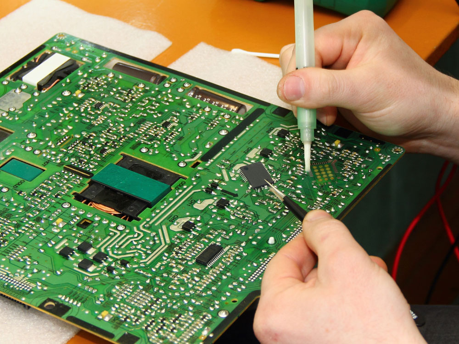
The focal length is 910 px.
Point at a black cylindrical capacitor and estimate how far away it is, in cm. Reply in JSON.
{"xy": [217, 100], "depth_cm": 65.9}
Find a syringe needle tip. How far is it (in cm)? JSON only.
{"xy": [307, 156], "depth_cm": 59.6}
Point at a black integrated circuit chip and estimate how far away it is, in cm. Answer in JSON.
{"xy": [256, 174], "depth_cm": 59.3}
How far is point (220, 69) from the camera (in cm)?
73.5
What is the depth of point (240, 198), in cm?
58.1
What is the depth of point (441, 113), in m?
0.654
